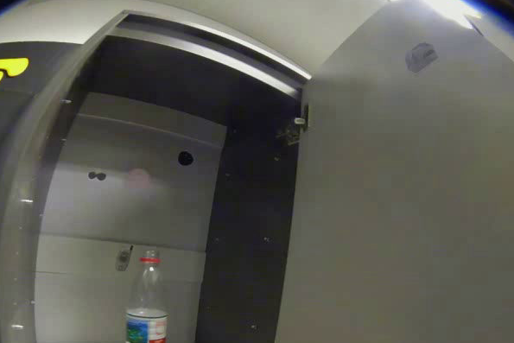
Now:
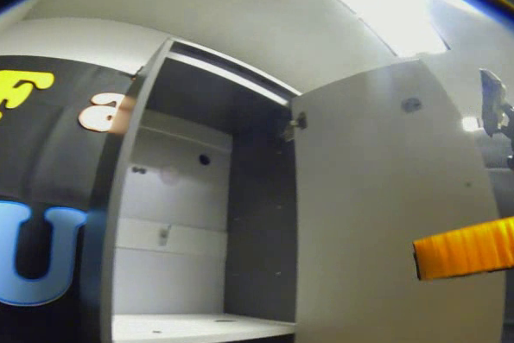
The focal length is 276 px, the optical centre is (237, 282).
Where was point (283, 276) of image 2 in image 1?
[257, 331]
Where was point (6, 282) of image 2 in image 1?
out of view
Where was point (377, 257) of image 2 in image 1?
out of view
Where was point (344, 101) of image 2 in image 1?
[373, 95]
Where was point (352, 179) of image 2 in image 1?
[370, 223]
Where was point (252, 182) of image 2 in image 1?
[239, 194]
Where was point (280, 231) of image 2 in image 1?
[262, 270]
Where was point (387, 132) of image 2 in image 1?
[436, 156]
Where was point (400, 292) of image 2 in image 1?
out of view
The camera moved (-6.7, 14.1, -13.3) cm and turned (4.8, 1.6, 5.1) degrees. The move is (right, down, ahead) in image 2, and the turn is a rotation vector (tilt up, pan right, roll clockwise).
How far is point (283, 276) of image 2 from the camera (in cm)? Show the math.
Match in image 1: (257, 331)
Lens distortion: too large to triangulate
Depth by eye ≈ 57.7 cm
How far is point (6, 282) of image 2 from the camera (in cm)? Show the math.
Match in image 1: out of view, so can't triangulate
Depth by eye ≈ 52.2 cm
